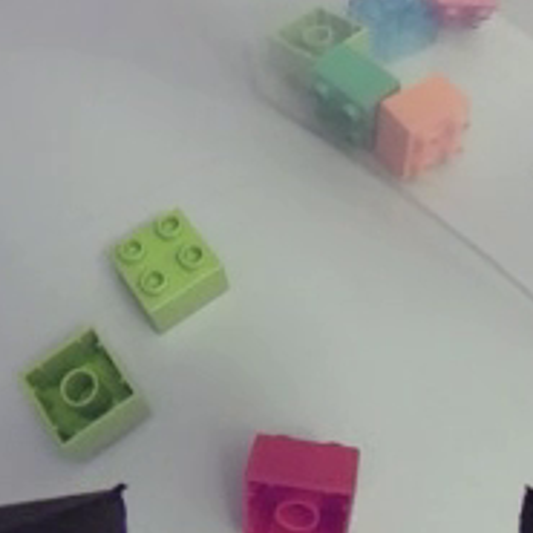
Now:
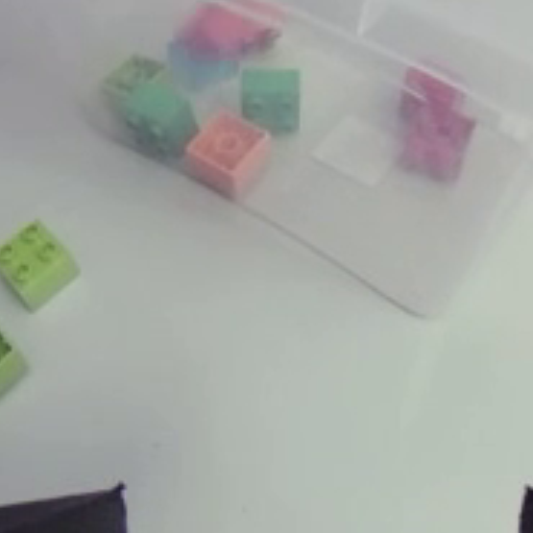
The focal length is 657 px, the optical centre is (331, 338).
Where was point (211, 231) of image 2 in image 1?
[409, 257]
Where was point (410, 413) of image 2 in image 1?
out of view
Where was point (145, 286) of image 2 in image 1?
[318, 320]
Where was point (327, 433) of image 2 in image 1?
out of view
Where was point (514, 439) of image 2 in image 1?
out of view
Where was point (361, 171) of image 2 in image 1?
out of view
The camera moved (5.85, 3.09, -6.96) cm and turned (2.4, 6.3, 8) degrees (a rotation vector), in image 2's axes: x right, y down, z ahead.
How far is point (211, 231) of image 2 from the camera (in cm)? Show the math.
In image 1: (409, 257)
Lens distortion: small
Corrected for the turn = (409, 257) rotated by (-2.4, -6.3, -8) degrees = (326, 280)
Disparity in x = 326 - 211 = 115 px
Pixels from centre = 326 - 331 = -5 px
Depth = (focal length · move right - pixels from centre · move ahead) / disparity = (657 · 5.85 - (-5) · (-6.96)) / 115 = (3843.45 - 34.8) / 115 = 3808.65 / 115 = 33.1 cm
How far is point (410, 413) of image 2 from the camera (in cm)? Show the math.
In image 1: out of view, so can't triangulate
Depth by eye ≈ 28.7 cm
